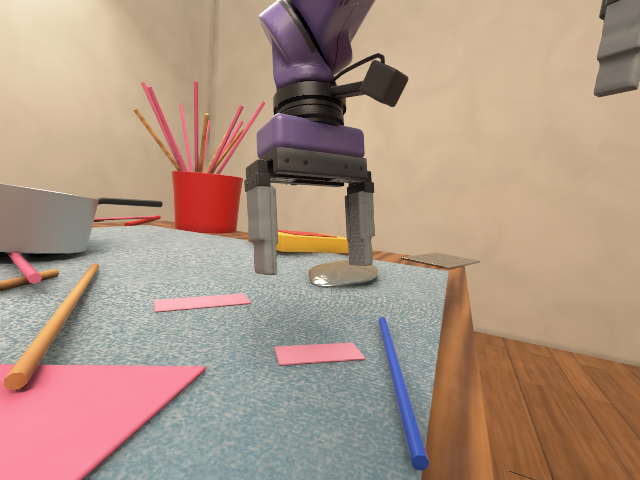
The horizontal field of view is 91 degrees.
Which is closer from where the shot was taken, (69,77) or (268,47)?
(69,77)

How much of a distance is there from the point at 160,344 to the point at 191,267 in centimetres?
38.0

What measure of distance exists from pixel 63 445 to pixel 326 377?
0.683 ft

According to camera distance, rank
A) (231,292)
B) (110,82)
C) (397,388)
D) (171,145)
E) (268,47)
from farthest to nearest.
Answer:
(268,47) → (110,82) → (171,145) → (231,292) → (397,388)

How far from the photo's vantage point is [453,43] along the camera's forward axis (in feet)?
7.61

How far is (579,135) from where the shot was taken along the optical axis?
81.77 inches

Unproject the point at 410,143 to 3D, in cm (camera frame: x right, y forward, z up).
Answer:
(71.8, 250.0, 76.5)

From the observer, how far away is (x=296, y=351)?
0.36m

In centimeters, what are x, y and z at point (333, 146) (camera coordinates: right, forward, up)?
(1.2, 28.5, 8.5)

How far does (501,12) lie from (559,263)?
1786mm

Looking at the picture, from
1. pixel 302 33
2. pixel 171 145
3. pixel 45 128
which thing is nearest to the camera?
pixel 302 33

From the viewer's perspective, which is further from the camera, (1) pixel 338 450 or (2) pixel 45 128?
(2) pixel 45 128

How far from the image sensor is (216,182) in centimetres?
137.3

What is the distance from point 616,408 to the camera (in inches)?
61.96

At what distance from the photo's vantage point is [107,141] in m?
2.35

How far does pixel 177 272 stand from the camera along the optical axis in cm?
66.7

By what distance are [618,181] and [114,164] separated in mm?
3519

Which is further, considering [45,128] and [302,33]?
[45,128]

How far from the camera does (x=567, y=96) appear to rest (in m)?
2.08

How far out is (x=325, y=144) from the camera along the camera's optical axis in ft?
0.92

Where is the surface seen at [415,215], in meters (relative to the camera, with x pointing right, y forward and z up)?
(0.767, 2.533, 0.197)

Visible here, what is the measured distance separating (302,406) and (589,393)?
2.15 meters

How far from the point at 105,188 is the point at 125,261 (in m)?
2.08
